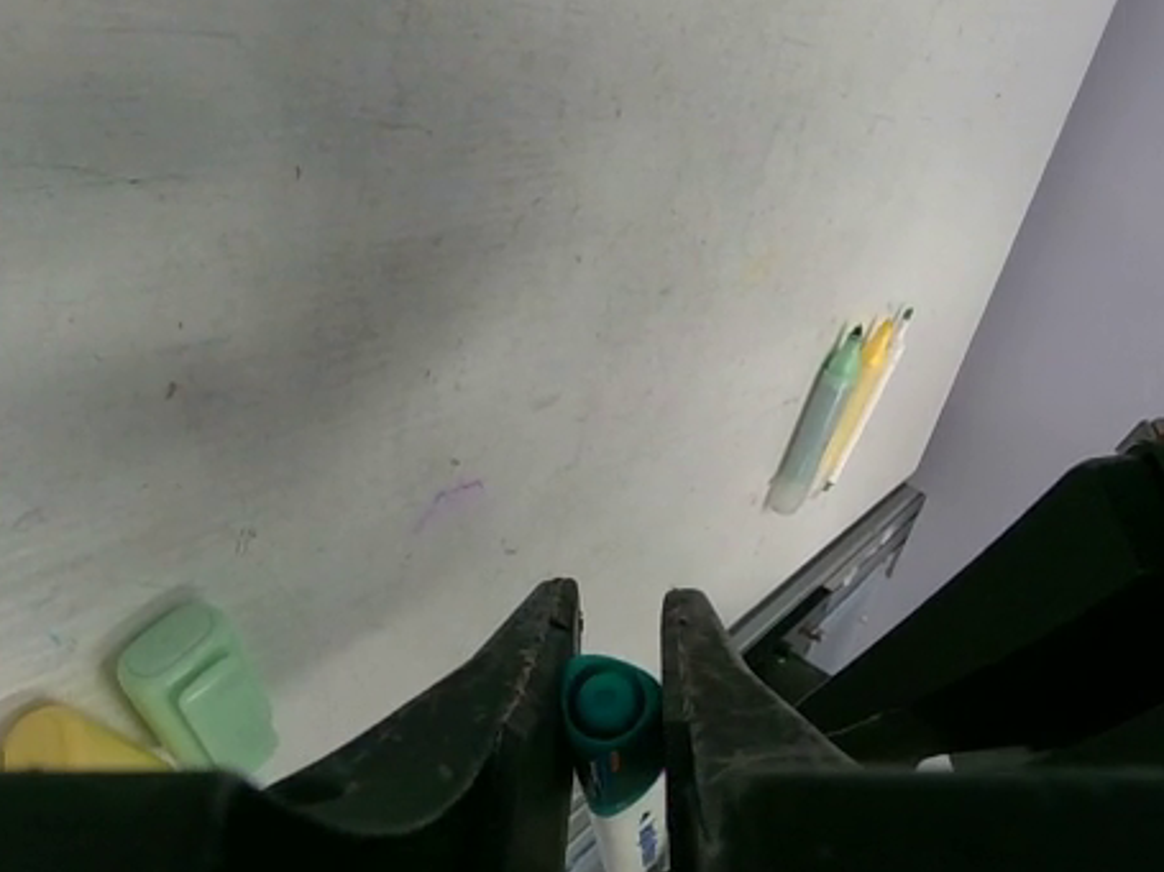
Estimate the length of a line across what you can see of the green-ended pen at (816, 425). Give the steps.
True size ~ 10.4 cm
Endpoints: (779, 513), (859, 327)
Apparent size = sqrt((859 - 779)**2 + (513 - 327)**2) = 202 px
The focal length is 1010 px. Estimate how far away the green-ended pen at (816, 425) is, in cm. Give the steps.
Depth = focal length * true size / apparent size = 1010 * 10.4 / 202 = 52.0 cm
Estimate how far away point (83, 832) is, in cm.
3.3
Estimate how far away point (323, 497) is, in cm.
23.3
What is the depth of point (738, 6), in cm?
27.9
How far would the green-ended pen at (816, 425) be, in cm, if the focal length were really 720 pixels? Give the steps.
Depth = focal length * true size / apparent size = 720 * 10.4 / 202 = 37.1 cm
